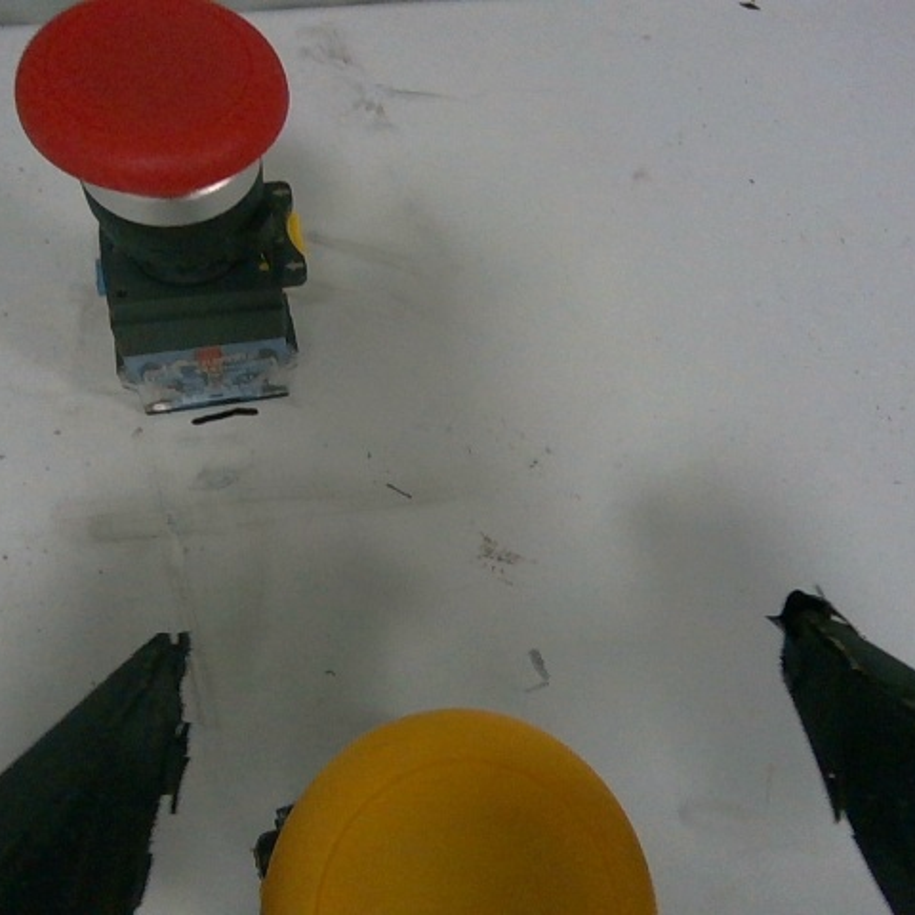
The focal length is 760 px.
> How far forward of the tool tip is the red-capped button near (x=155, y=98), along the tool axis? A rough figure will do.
roughly 5 centimeters
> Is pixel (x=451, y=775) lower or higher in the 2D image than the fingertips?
lower
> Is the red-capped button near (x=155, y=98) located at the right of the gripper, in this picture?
nope
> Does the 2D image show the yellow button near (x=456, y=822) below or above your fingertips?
below
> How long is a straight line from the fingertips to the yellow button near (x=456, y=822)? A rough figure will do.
roughly 3 centimeters
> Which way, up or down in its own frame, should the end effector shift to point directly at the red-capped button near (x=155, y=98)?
up
